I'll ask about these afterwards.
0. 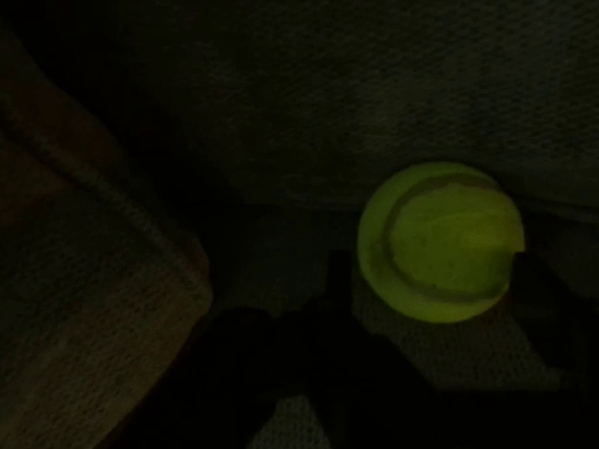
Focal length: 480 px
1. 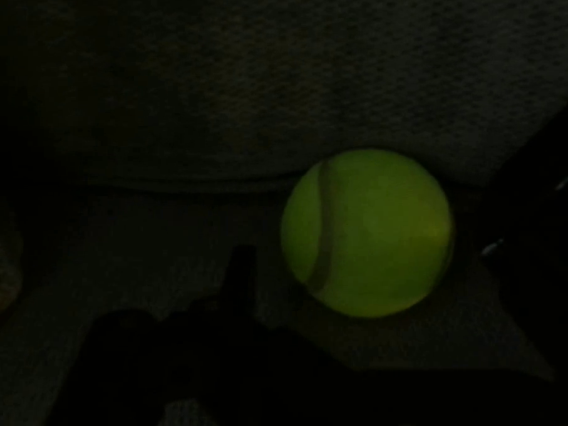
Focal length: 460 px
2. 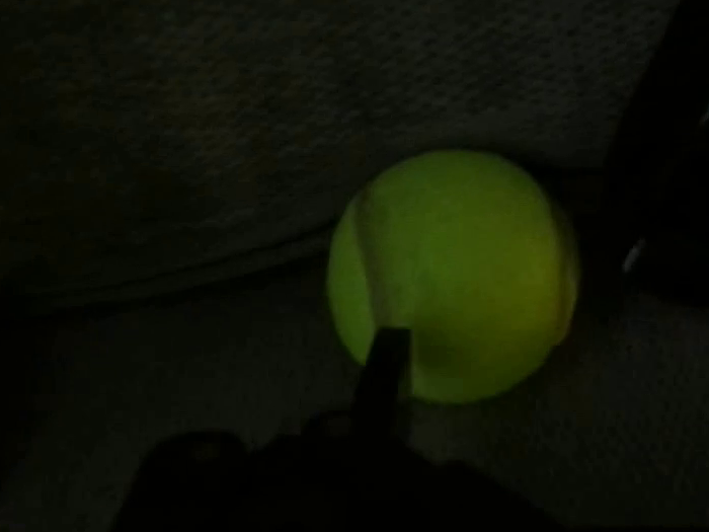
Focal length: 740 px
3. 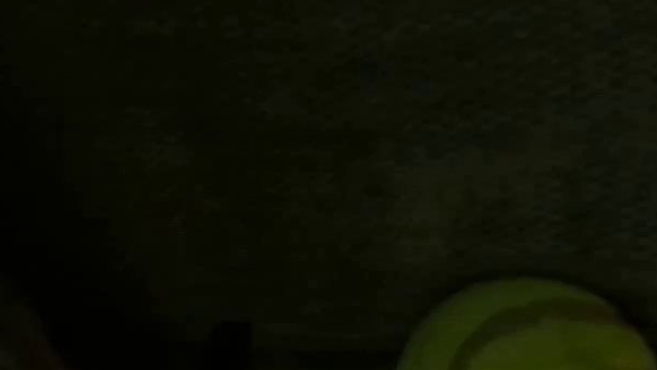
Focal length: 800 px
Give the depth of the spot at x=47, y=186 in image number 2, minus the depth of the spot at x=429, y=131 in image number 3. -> 27 millimetres
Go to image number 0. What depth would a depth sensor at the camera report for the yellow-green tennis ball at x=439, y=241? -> 166 millimetres
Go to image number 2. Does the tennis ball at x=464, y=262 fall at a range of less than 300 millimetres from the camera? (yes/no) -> yes
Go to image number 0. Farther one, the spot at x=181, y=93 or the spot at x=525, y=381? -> the spot at x=181, y=93
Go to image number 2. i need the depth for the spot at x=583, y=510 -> 150 millimetres
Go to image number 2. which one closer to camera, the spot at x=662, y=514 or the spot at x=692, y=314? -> the spot at x=662, y=514
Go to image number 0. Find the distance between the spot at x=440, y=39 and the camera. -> 150 millimetres
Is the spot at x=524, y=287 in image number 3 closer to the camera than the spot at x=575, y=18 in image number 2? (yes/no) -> no
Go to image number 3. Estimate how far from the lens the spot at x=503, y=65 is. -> 162 millimetres
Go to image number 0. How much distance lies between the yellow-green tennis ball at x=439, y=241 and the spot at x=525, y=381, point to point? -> 60 millimetres
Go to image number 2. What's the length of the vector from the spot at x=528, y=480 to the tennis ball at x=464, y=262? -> 50 millimetres
